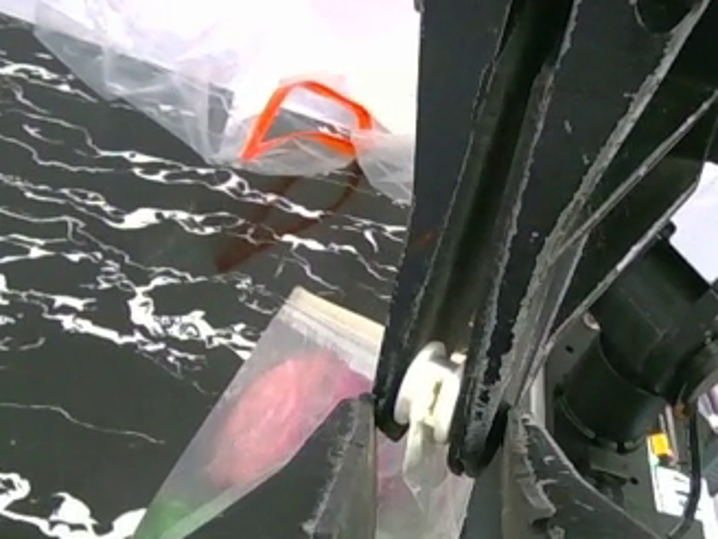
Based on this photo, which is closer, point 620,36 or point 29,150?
point 620,36

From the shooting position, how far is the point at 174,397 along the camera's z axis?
0.480 meters

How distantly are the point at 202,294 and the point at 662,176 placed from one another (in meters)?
0.412

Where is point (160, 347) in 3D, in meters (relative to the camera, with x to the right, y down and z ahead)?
(-0.113, 0.045, 0.503)

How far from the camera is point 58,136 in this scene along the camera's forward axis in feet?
1.998

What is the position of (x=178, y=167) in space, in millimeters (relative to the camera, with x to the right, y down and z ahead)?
(-125, -71, 623)

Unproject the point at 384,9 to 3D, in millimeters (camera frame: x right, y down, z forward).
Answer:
(22, -210, 709)

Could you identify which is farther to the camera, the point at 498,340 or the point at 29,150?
the point at 29,150

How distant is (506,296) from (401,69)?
0.604m

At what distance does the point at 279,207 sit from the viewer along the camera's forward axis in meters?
0.623

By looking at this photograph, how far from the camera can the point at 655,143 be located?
0.142 meters

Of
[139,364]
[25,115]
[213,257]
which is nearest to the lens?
[139,364]

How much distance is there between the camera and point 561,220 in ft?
0.405

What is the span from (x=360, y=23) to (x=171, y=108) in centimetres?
18.6

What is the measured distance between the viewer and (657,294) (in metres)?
0.451

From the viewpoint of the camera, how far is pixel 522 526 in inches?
3.85

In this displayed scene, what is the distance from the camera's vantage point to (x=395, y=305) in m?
0.138

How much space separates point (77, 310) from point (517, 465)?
1.428 feet

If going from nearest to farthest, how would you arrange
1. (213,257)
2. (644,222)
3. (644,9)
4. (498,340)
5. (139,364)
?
(644,9)
(498,340)
(644,222)
(139,364)
(213,257)

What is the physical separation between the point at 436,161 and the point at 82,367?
0.391 meters

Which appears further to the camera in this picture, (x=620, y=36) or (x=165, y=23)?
(x=165, y=23)

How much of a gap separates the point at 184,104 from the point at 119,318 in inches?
7.05

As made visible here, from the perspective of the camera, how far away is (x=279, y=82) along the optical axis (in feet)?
1.985
